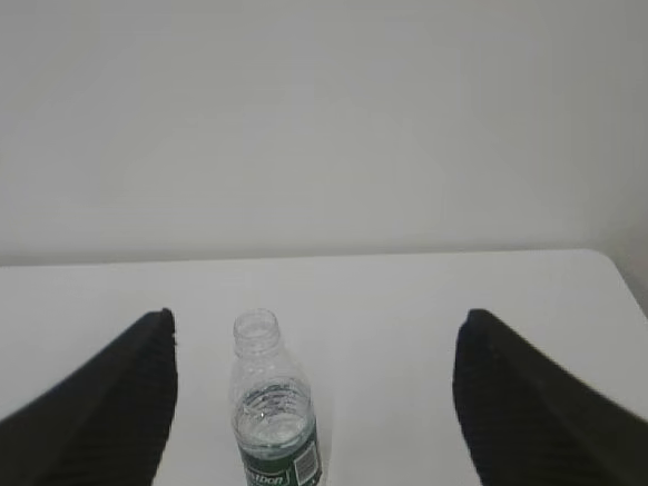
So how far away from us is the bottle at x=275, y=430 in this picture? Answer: 37.5cm
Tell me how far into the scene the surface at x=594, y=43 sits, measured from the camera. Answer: 53.6cm
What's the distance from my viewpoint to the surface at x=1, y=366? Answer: 58.9cm
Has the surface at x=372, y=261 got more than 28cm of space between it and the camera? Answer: Yes
